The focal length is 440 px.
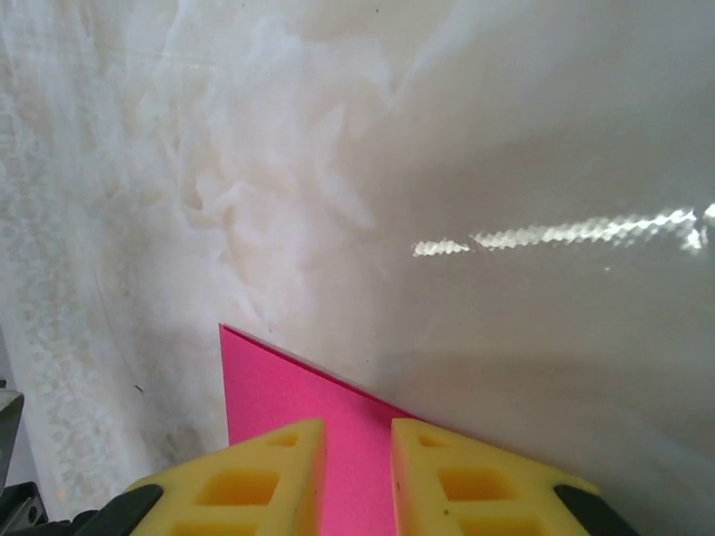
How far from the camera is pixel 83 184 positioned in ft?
0.694

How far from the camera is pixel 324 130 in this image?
3.69 inches

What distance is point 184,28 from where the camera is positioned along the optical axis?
124mm

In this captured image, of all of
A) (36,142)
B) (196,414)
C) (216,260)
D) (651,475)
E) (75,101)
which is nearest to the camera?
(651,475)

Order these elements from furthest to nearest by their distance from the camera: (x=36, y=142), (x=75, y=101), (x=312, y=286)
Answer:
(x=36, y=142)
(x=75, y=101)
(x=312, y=286)

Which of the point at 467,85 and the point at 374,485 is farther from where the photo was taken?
the point at 374,485

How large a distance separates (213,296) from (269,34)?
0.258 ft

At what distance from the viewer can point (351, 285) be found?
0.097 m

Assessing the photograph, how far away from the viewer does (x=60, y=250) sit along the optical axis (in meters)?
0.262

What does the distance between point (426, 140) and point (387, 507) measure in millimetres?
82

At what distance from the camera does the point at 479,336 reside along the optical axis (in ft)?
0.254

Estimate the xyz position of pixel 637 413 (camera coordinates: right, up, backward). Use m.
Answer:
(0.040, -0.020, -0.062)

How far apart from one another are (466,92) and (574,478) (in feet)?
0.205

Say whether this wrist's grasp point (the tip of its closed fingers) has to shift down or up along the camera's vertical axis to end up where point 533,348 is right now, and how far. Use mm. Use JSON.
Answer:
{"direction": "up", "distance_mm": 23}

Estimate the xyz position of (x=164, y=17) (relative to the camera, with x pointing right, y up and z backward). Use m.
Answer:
(-0.058, 0.077, -0.130)

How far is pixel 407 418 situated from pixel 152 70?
0.133m

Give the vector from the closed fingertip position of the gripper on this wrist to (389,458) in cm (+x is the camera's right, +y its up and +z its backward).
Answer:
(0.6, -0.6, -0.4)

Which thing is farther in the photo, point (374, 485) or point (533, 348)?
point (374, 485)

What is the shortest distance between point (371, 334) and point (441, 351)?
0.70 inches

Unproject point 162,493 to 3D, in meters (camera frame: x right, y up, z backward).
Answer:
(-0.028, -0.031, -0.062)

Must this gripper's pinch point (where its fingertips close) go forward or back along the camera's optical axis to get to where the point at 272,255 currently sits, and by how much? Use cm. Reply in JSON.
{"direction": "forward", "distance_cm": 2.2}

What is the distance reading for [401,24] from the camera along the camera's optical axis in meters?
0.076

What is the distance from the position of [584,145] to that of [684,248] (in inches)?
0.72

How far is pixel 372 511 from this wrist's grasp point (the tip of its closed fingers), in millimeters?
26

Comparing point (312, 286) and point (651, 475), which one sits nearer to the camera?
point (651, 475)

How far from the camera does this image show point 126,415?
231 mm

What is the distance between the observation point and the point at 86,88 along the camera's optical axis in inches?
7.27
